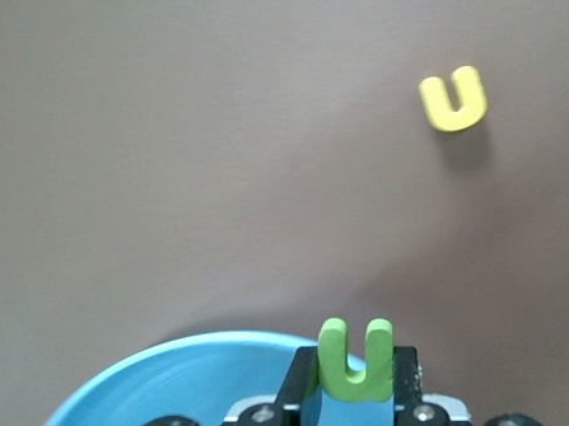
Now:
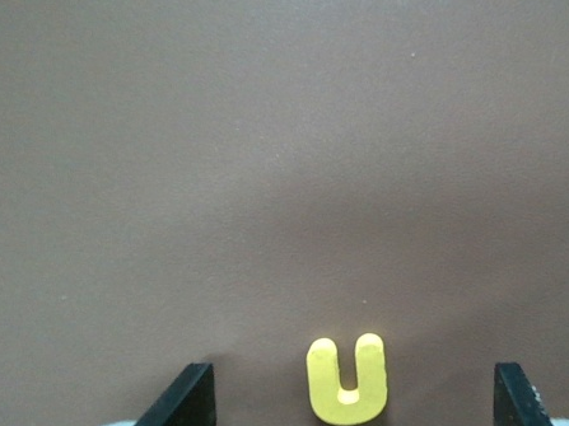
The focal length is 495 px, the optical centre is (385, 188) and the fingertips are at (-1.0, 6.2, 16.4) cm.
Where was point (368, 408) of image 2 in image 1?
[474, 114]
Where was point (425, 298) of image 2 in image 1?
[497, 32]
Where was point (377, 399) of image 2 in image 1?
[479, 107]
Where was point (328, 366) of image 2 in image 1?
[438, 94]
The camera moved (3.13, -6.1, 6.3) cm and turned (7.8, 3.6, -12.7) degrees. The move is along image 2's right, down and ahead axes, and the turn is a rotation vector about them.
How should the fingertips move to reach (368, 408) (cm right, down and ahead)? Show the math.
In image 1: (474, 114)
Lens distortion: small
Without the rotation = (474, 114) rotated by (-7.8, -3.6, 12.7) degrees = (448, 199)
Parallax in y = 199 - 408 = -209 px
Pixels from centre = 199 - 188 = 11 px
Depth = (focal length * move down - pixels from centre * move ahead) / parallax = (495 * (-6.1) - 11 * 6.3) / (-209) = (-3019.5 - 69.3) / (-209) = -3088.8 / (-209) = 14.8 cm
Right of the camera = (x - centre x) * depth / focal length = (368 - 385) * 14.8 / 495 = -0.5 cm
Down from the camera = (y - centre y) * depth / focal length = (408 - 188) * 14.8 / 495 = 6.6 cm
Offset = (right, down, depth) - fingertips = (-0.5, 6.6, 14.8) - (-1.0, 6.2, 16.4) = (0.5, 0.4, -1.6) cm
Between the fingers? yes
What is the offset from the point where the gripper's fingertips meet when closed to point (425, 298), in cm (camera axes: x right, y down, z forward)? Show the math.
In image 1: (497, 32)
Lens distortion: small
Without the rotation = (497, 32) rotated by (-7.8, -3.6, 12.7) degrees = (485, 128)
Parallax in y = 128 - 298 = -170 px
Pixels from centre = 128 - 188 = -60 px
Depth = (focal length * move down - pixels from centre * move ahead) / parallax = (495 * (-6.1) - (-60) * 6.3) / (-170) = (-3019.5 - (-378)) / (-170) = -2641.5 / (-170) = 15.5 cm
Right of the camera = (x - centre x) * depth / focal length = (425 - 385) * 15.5 / 495 = 1.3 cm
Down from the camera = (y - centre y) * depth / focal length = (298 - 188) * 15.5 / 495 = 3.4 cm
Offset = (right, down, depth) - fingertips = (1.3, 3.4, 15.5) - (-1.0, 6.2, 16.4) = (2.3, -2.8, -0.9) cm
Between the fingers? no
